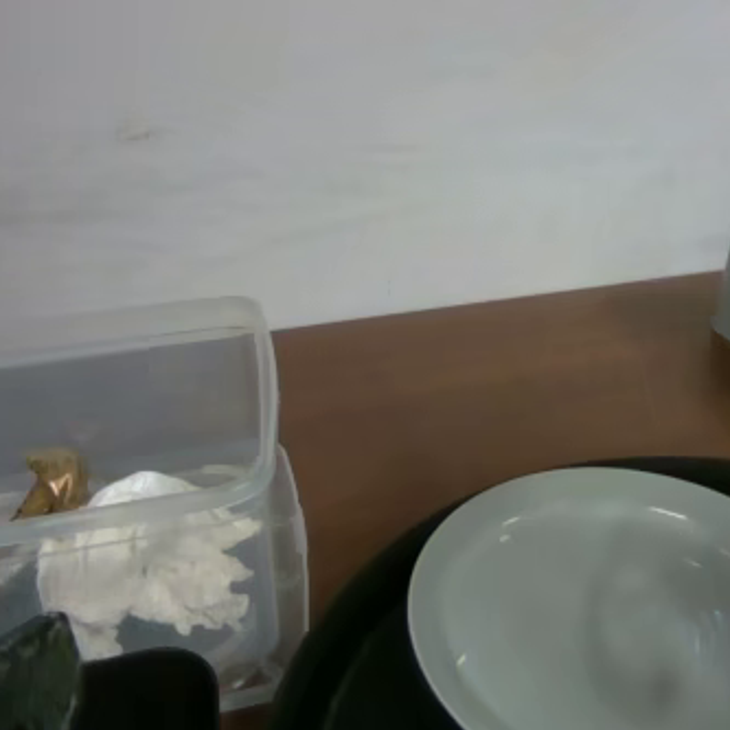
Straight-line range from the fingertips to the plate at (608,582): 259 millimeters.
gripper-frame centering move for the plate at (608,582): Right 84 millimeters; down 153 millimeters.
